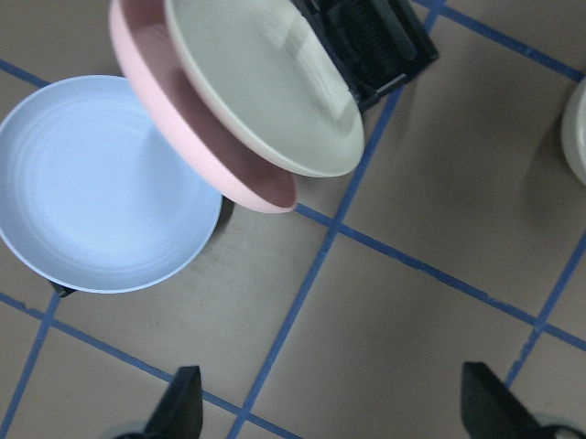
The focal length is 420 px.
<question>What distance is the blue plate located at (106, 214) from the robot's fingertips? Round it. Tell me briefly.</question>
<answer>Measured from the fingertips, the blue plate located at (106, 214) is 14 inches away.</answer>
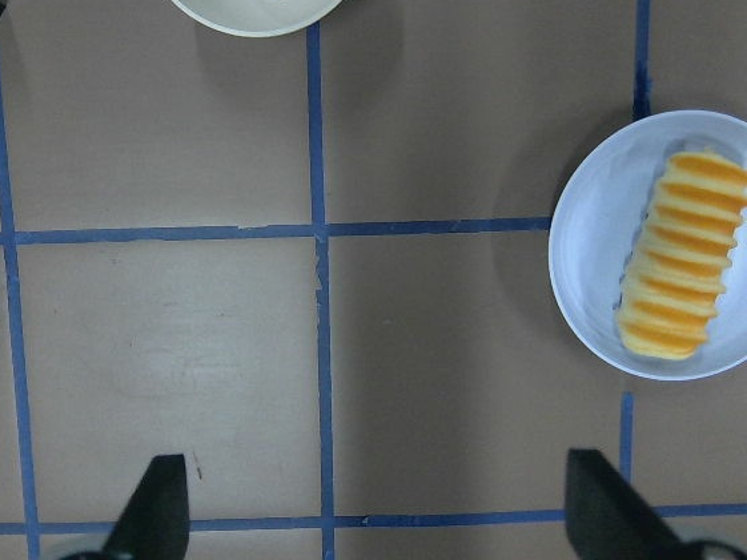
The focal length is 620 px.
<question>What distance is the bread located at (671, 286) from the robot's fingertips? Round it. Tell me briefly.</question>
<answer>Measured from the fingertips, the bread located at (671, 286) is 14 inches away.</answer>
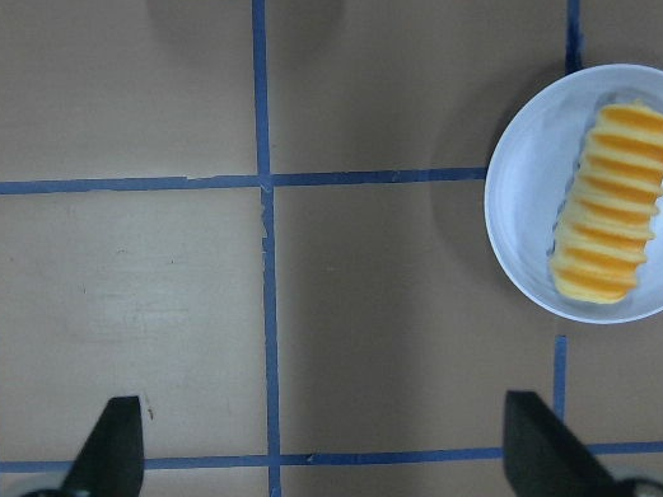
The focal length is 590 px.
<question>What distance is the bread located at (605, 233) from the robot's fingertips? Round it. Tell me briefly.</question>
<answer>Measured from the fingertips, the bread located at (605, 233) is 14 inches away.</answer>
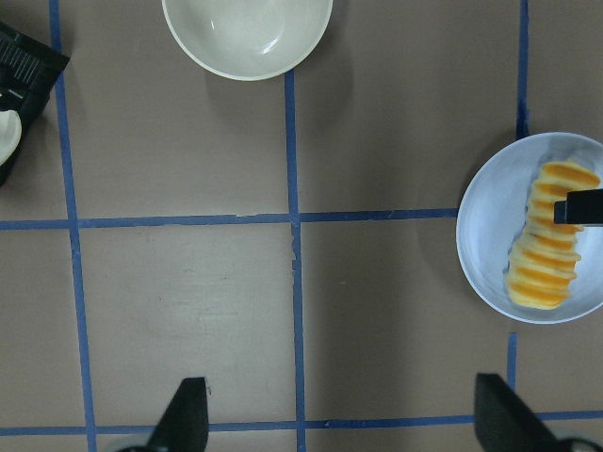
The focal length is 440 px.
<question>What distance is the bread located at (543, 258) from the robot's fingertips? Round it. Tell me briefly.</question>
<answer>Measured from the fingertips, the bread located at (543, 258) is 14 inches away.</answer>
